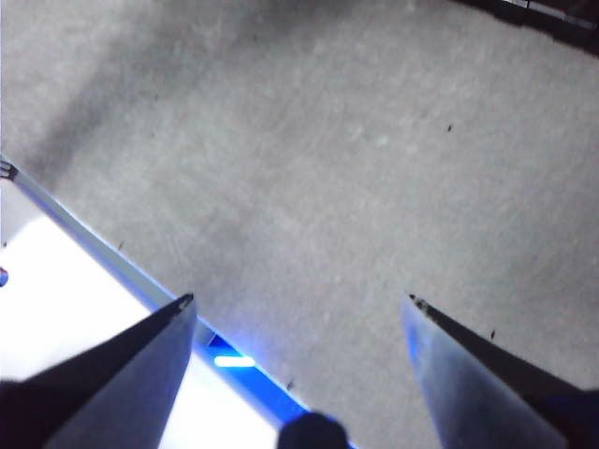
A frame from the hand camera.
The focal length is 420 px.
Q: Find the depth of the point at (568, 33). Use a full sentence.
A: The z-distance from the camera to the point at (568, 33) is 12.9 inches.
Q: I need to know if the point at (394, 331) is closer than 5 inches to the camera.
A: no
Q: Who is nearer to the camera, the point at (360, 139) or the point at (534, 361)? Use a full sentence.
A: Of the point at (360, 139) and the point at (534, 361), nearest the camera position is the point at (534, 361).
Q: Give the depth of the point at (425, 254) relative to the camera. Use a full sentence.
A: The estimated depth of the point at (425, 254) from the camera is 13.3 inches.
